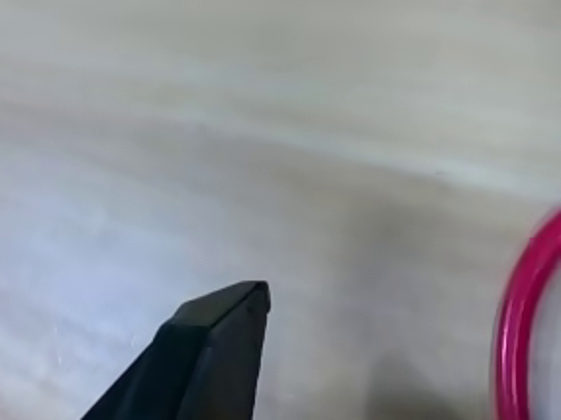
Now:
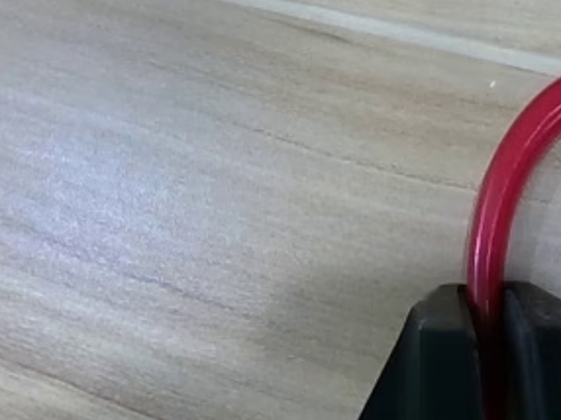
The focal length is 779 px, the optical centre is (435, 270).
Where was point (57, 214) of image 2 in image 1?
hidden
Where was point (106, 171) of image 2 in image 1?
hidden
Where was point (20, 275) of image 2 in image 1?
hidden
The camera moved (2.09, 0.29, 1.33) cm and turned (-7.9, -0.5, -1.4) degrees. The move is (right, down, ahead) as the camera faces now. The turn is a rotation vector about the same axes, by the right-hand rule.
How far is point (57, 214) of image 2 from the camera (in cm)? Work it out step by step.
In image 1: hidden, so can't triangulate
Depth by eye ≈ 13.9 cm
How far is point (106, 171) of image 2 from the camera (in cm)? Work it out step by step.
In image 1: hidden, so can't triangulate
Depth by eye ≈ 13.9 cm
